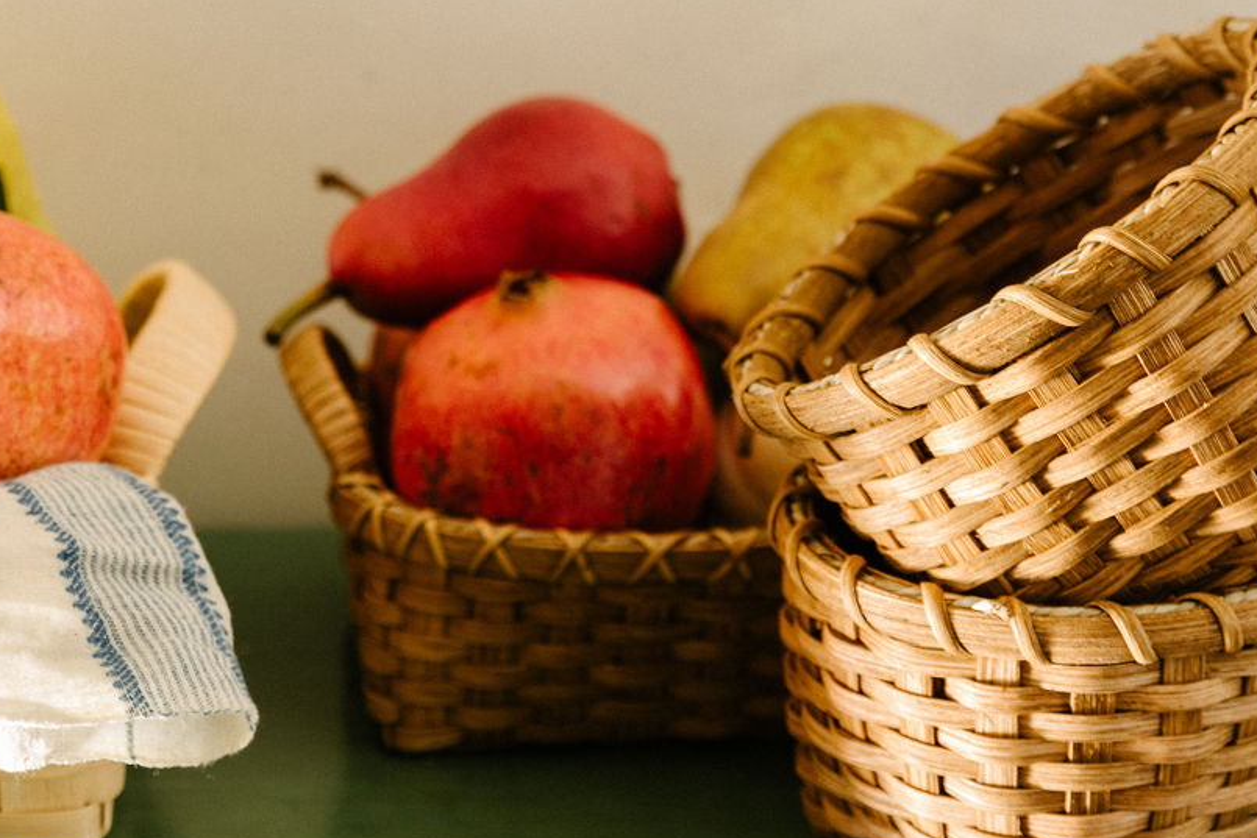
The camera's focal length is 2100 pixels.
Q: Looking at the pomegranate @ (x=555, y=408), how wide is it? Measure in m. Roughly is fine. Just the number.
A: 0.08
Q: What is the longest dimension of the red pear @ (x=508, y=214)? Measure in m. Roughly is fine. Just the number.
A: 0.13
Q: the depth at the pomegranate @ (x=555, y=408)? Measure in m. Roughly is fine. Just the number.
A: 0.54
